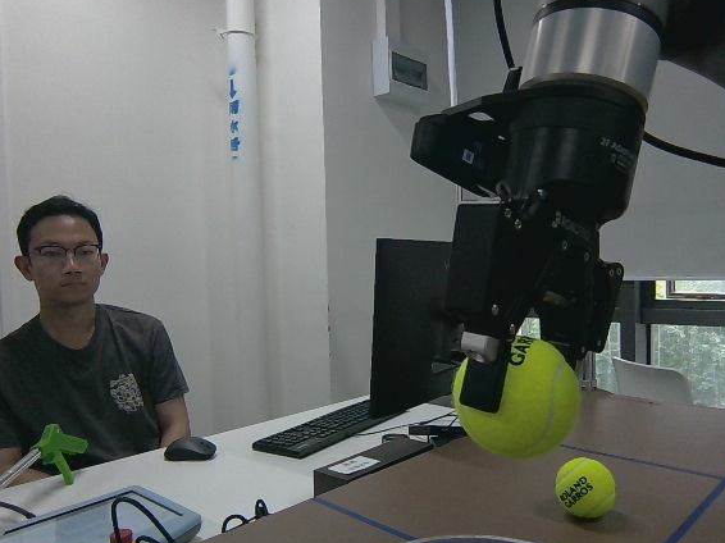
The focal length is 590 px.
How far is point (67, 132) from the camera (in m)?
2.240
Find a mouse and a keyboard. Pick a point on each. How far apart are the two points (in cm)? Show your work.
Mouse: pixel (188, 448), depth ≈ 123.8 cm
Keyboard: pixel (328, 429), depth ≈ 138.8 cm
Difference across the image ≈ 27.0 cm
Depth difference = 138.8 − 123.8 = 15.0 cm
Total distance = √(difference across the image² + depth difference²) = √(27.0² + 15.0²) = 30.9 cm
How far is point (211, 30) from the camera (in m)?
2.653
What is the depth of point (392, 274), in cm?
103.7
